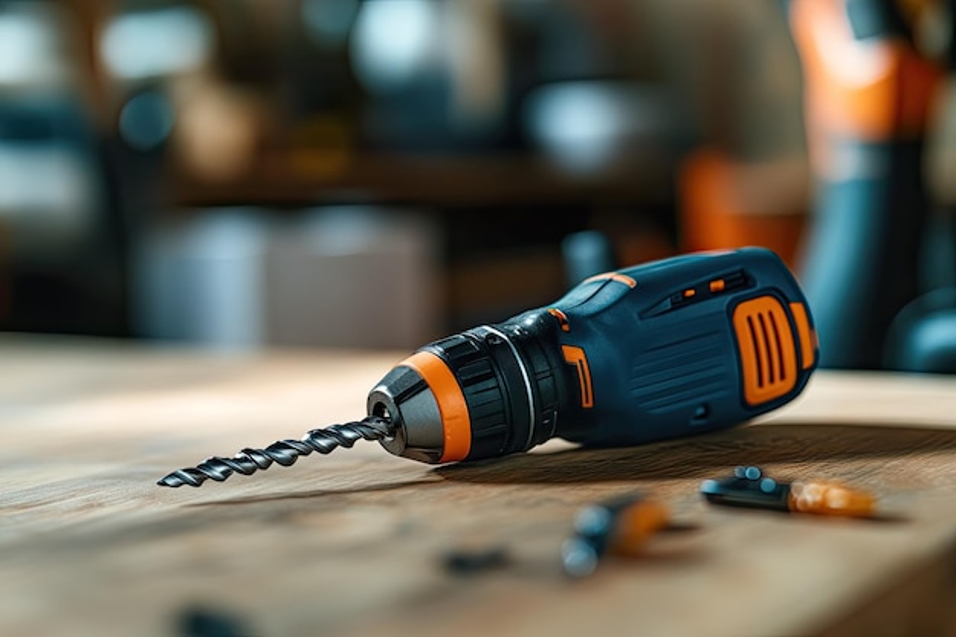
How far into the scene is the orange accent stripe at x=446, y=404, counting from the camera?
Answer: About 72.3 centimeters
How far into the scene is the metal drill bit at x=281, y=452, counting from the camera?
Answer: About 75.1 centimeters
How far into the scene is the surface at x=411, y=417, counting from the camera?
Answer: About 73.1 centimeters
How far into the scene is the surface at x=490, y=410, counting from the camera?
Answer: About 73.0 centimeters
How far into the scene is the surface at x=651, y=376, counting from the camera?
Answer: About 76.4 centimeters
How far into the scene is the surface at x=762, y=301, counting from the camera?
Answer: About 78.3 centimeters
